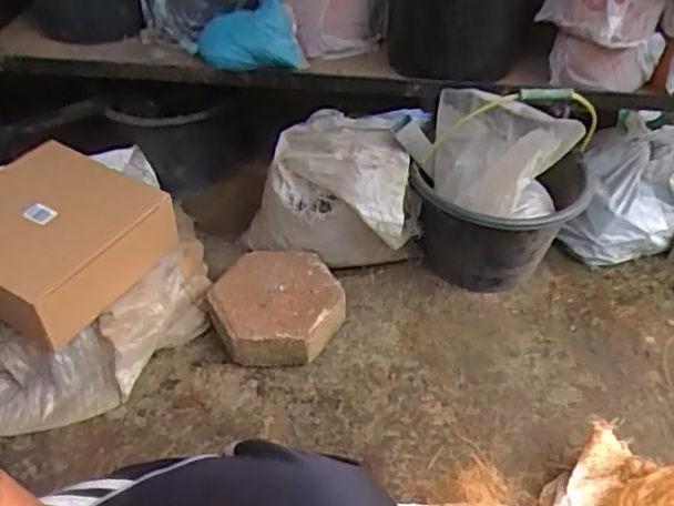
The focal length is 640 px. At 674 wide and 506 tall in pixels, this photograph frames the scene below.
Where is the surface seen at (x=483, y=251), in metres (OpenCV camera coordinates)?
(0.232, -0.003, 1.016)

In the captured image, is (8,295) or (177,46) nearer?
(8,295)

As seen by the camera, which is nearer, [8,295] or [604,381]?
[8,295]

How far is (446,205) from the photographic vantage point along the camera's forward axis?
98.1 cm

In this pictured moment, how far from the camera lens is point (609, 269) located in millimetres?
1175

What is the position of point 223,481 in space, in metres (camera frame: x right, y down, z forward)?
(-0.076, 0.152, 0.428)

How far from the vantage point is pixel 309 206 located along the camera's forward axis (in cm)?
101.7

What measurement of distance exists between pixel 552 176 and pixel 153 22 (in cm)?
70.9

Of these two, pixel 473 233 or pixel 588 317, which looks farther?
pixel 588 317

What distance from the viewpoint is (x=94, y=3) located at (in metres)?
0.99

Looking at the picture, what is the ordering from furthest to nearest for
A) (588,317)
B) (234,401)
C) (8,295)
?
(588,317) → (234,401) → (8,295)

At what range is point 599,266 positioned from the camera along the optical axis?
3.869 ft

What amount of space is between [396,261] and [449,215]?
0.579 ft

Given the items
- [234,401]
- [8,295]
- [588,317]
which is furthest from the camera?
[588,317]

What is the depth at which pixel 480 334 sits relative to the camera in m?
1.05

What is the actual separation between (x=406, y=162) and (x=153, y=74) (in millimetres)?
404

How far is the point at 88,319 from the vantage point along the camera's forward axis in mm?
901

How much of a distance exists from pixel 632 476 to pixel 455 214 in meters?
0.43

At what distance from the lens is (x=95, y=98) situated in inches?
42.23

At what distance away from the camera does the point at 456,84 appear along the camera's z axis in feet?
3.21

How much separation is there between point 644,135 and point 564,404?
22.36 inches

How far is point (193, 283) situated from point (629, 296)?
2.474ft

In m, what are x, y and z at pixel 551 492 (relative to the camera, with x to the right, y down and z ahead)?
(0.274, 0.305, 0.822)
